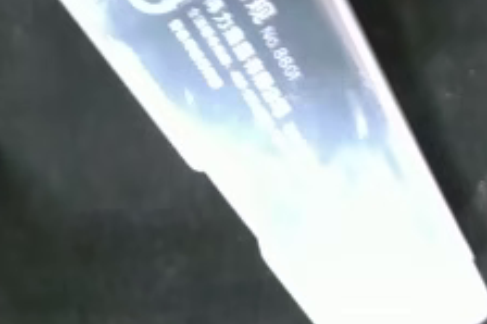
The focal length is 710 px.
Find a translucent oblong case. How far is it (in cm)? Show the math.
Pixel: (257, 96)
Endpoints: (144, 107), (349, 6)
Size in pixels = √((349 − 144)² + (107 − 6)²) = 229 px
Physical size ≈ 3.5 cm
Distance = focal length × physical size ÷ size in pixels = 710 × 3.5 ÷ 229 = 10.9 cm
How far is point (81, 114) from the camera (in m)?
0.123
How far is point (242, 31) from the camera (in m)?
0.106
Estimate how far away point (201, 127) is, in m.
0.114
